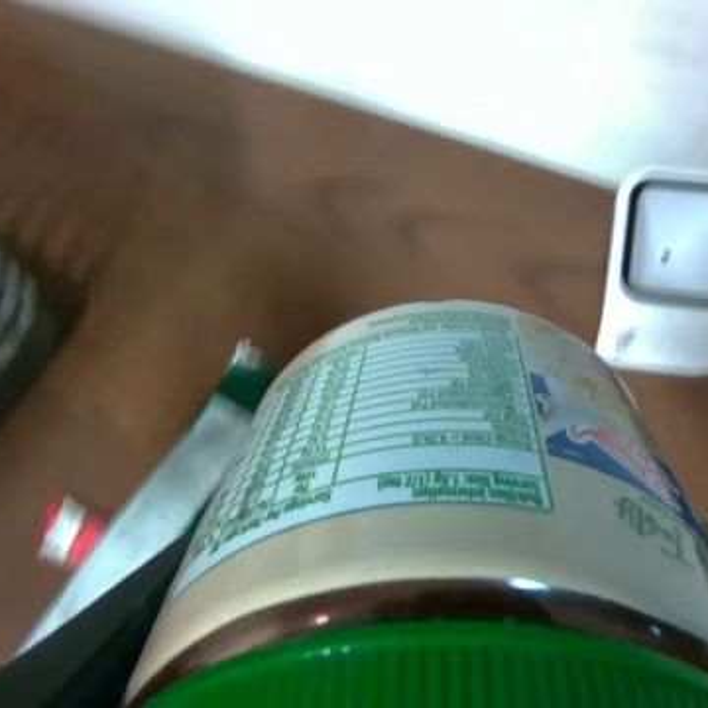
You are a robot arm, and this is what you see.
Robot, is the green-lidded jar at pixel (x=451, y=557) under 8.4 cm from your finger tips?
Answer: yes
